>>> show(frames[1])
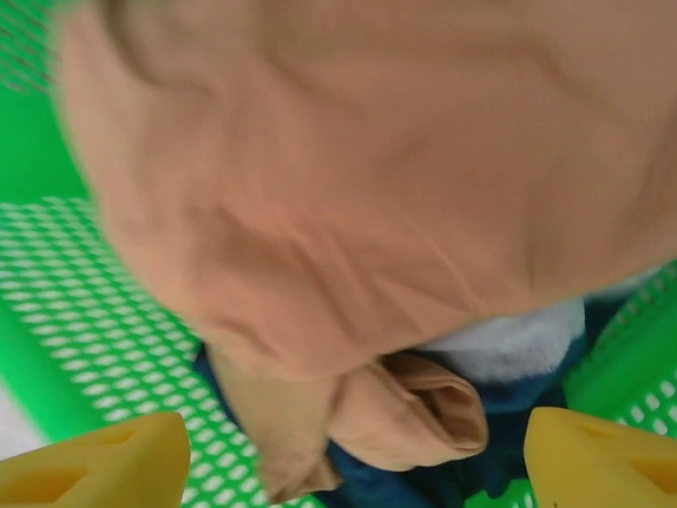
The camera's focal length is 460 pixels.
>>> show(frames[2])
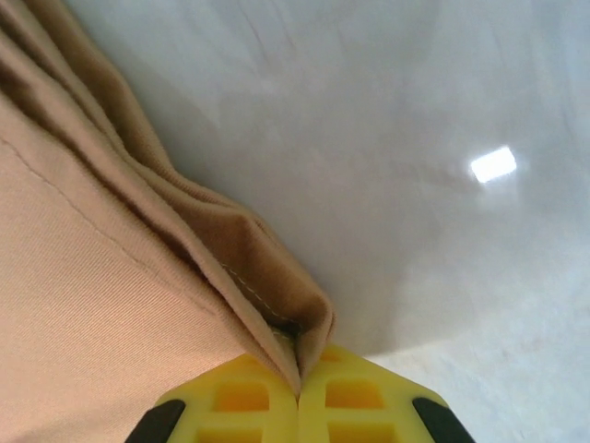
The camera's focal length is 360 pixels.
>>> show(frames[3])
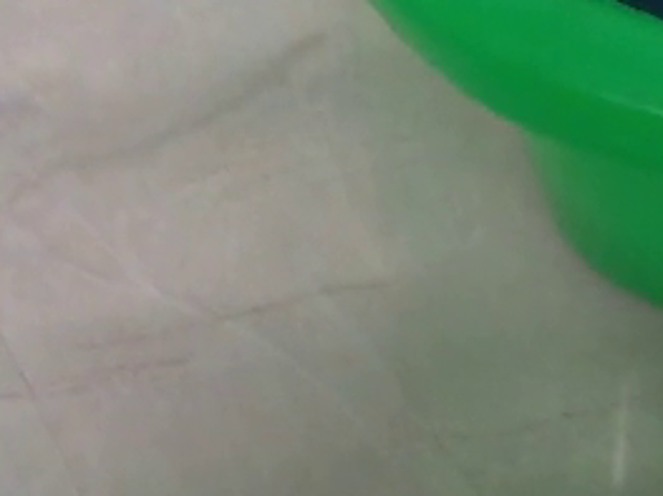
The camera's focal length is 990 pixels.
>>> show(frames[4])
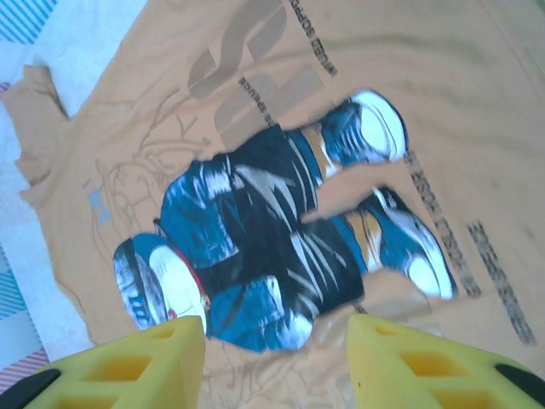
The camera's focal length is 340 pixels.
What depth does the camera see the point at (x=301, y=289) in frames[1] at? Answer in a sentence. Its depth is about 13.8 centimetres.
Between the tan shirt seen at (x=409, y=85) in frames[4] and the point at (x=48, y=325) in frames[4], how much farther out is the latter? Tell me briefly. About 39.6 centimetres.
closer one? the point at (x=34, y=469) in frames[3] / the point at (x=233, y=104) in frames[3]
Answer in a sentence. The point at (x=34, y=469) in frames[3] is the nearer one.
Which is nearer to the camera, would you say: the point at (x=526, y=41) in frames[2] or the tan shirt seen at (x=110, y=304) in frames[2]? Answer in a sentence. It looks like the point at (x=526, y=41) in frames[2] is nearer.
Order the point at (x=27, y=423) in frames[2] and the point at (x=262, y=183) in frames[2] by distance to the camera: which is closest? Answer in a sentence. It's the point at (x=262, y=183) in frames[2].
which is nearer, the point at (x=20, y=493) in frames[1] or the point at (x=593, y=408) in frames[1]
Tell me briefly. The point at (x=20, y=493) in frames[1], it seems.
